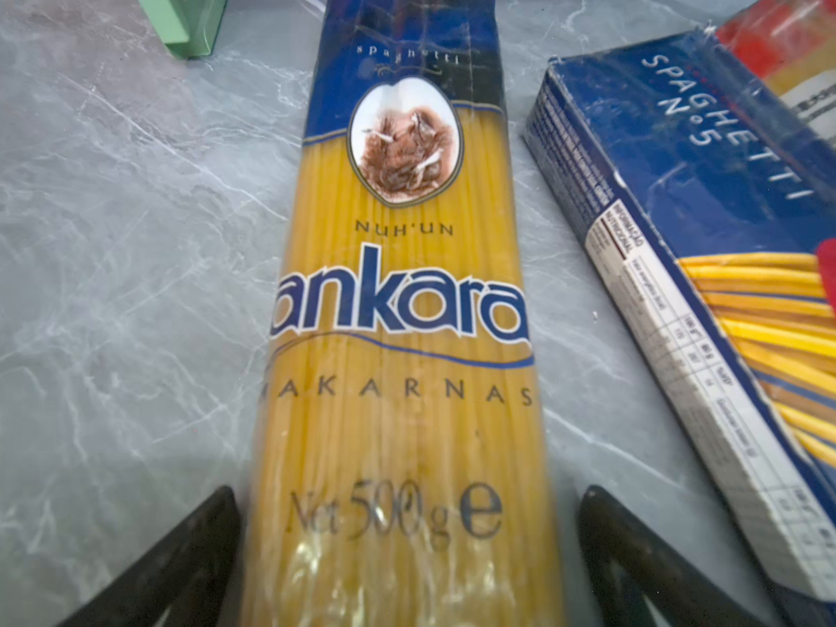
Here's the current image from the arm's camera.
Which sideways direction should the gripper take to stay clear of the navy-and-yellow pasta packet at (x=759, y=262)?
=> left
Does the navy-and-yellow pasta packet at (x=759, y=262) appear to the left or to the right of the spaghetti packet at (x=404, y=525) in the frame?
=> right
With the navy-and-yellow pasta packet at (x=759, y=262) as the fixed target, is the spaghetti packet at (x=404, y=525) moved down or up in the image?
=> up
